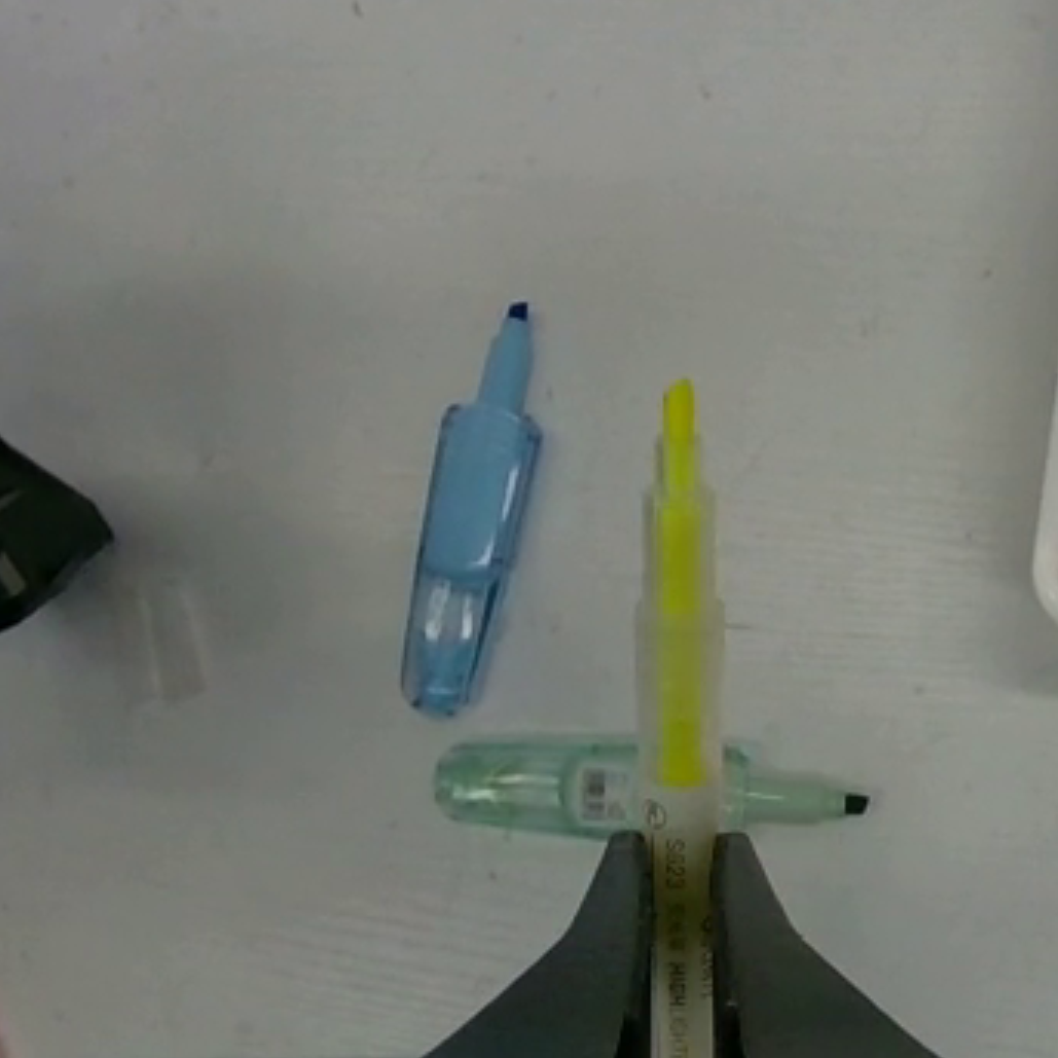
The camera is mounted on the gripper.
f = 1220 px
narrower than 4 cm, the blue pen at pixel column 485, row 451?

yes

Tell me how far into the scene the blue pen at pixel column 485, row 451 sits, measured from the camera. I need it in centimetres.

about 32.3 cm

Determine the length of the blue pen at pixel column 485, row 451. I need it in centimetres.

about 11.4 cm

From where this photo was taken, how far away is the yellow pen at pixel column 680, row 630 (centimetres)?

about 13.3 cm

